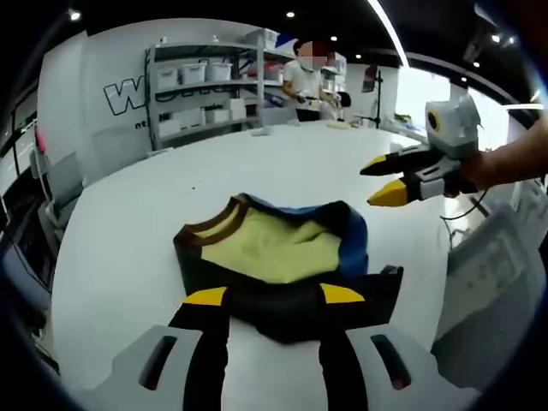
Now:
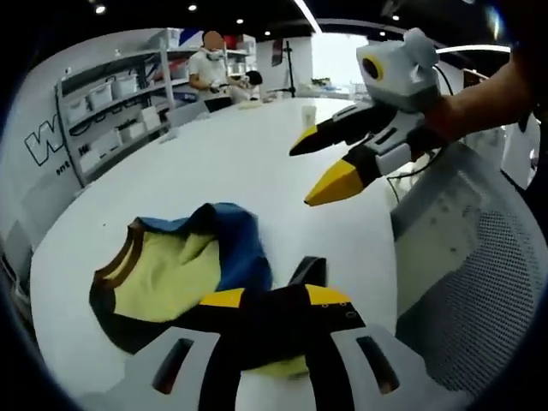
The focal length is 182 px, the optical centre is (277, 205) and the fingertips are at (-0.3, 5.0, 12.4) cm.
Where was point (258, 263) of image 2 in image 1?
[365, 259]
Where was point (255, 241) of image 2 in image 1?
[366, 242]
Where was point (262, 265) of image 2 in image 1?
[366, 262]
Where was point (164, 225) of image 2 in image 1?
[278, 207]
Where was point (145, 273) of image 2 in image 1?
[250, 240]
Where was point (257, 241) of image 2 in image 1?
[367, 243]
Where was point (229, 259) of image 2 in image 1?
[343, 251]
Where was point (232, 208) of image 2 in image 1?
[355, 212]
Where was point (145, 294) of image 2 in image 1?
[249, 258]
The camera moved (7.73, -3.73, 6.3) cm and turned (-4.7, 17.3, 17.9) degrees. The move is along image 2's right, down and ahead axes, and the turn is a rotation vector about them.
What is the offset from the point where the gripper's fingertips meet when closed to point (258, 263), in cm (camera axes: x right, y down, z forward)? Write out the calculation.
Match in image 1: (365, 259)
Lens distortion: too large to triangulate
Depth by eye ≈ 17.5 cm
Right of the camera ≈ -1.9 cm
Down from the camera ≈ 5.8 cm
Offset = (right, down, depth) − fingertips = (-1.9, 5.8, 17.5) − (-0.3, 5.0, 12.4) = (-1.6, 0.8, 5.1) cm
Would closing now pinch that exact spot? no
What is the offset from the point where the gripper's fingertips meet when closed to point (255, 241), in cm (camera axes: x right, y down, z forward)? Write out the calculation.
Match in image 1: (366, 242)
Lens distortion: too large to triangulate
Depth by eye ≈ 18.8 cm
Right of the camera = (x − centre x) × depth / focal length = (255 − 277) × 18.8 / 182 = -2.3 cm
Down from the camera = (y − centre y) × depth / focal length = (241 − 205) × 18.8 / 182 = 3.7 cm
Offset = (right, down, depth) − fingertips = (-2.3, 3.7, 18.8) − (-0.3, 5.0, 12.4) = (-2.0, -1.3, 6.4) cm
Would closing now pinch that exact spot? no
